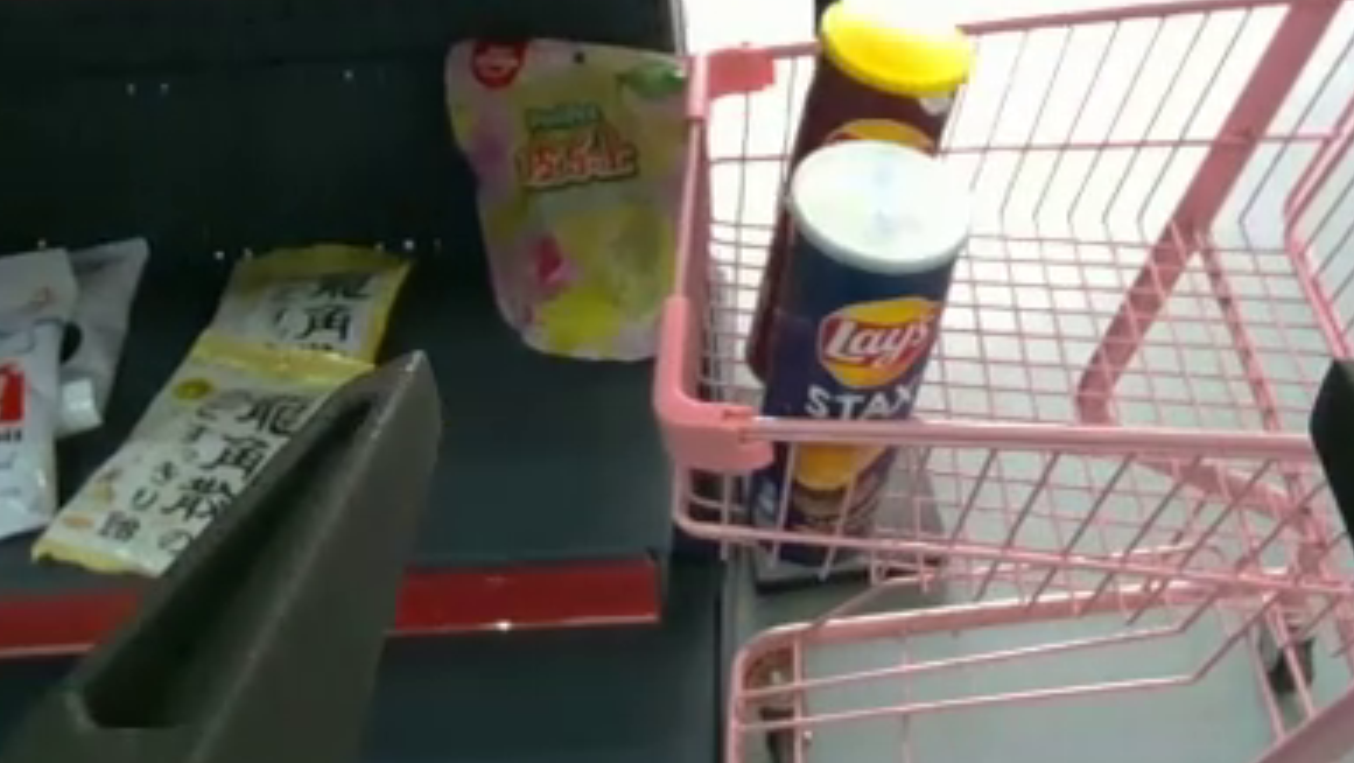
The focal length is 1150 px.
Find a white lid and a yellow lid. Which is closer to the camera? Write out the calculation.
White lid: at (876, 201), depth ≈ 42.8 cm
Yellow lid: at (900, 61), depth ≈ 50.0 cm
Depths: 42.8 < 50.0
Closer to the camera: white lid
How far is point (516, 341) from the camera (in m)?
0.817
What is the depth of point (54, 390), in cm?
74.7
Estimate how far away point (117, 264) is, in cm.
84.8
